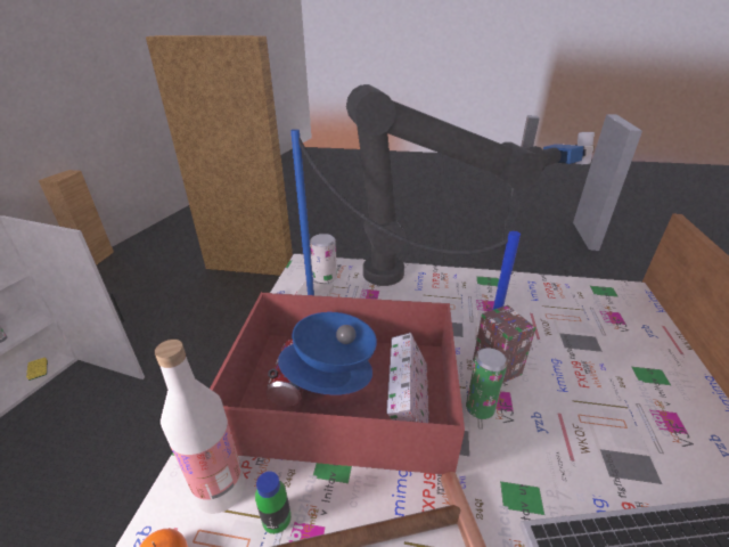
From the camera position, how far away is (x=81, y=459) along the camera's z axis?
62.85 inches

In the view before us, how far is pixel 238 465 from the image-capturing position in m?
0.609

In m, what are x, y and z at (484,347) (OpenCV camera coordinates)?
(0.241, 0.147, 0.813)

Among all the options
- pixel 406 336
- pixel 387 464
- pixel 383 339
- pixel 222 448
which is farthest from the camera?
pixel 383 339

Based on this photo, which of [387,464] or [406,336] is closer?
[387,464]

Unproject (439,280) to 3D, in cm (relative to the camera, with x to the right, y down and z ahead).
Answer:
(20.5, 2.0, 111.7)

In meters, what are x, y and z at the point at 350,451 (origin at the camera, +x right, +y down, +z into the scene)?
(-0.023, 0.284, 0.647)

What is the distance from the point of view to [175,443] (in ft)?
1.687

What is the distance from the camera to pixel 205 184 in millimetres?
2395

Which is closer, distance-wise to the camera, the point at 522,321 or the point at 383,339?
the point at 522,321

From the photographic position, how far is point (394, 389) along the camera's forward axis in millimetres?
689

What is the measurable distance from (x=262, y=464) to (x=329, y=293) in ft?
1.546

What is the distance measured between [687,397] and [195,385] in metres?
0.884

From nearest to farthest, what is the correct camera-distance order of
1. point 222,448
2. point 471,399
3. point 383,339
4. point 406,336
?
point 222,448
point 471,399
point 406,336
point 383,339

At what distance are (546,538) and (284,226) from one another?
2.175 meters

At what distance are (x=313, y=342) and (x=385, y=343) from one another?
0.174 meters

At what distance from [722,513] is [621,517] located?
152 millimetres

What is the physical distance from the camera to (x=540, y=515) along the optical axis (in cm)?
60.2

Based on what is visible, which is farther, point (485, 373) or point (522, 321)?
point (522, 321)

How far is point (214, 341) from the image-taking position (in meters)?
2.158

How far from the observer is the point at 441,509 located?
1.923 ft

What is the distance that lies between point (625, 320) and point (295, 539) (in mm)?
867

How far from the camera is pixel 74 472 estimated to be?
1553mm
